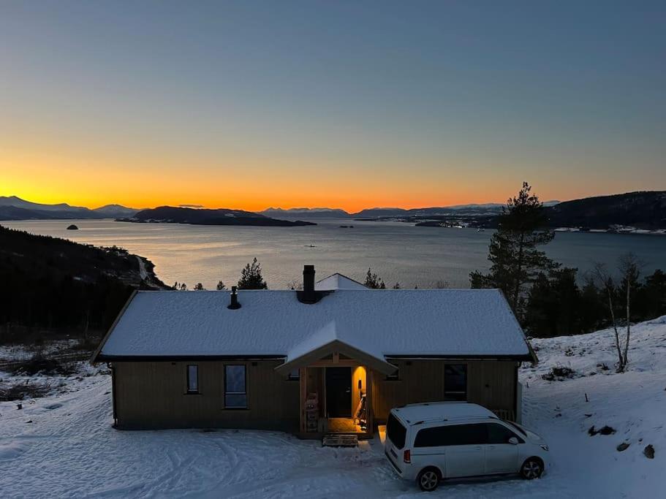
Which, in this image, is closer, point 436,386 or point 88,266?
point 436,386

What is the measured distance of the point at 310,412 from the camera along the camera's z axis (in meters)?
13.1

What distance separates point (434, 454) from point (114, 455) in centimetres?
854

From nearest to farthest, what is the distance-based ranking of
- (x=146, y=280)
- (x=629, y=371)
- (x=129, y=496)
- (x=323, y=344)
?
(x=129, y=496), (x=323, y=344), (x=629, y=371), (x=146, y=280)

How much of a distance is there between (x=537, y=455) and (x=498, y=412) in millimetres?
2856

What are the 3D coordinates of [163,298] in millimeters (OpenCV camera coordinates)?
(-6132, 1771, 15984)

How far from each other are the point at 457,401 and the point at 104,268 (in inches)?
2807

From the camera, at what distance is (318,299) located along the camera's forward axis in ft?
52.1

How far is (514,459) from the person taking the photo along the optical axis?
10.4 metres

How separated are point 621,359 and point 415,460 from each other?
11.1 metres

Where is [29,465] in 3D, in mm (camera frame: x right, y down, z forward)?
(-7908, 5640, 11523)

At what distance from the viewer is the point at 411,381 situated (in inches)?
538

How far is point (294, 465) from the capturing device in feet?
37.3

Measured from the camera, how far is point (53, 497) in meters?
9.89

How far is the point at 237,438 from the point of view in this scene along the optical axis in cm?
1295

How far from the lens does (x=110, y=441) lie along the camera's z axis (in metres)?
12.9

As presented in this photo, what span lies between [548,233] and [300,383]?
26321 millimetres

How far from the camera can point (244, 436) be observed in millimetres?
13102

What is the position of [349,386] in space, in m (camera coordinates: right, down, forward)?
(0.51, 4.32, 13.88)

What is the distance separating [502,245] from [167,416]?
27.2 m

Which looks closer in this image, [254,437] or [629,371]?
[254,437]

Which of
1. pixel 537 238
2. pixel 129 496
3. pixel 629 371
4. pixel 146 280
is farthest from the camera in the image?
pixel 146 280

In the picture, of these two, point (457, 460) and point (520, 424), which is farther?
point (520, 424)
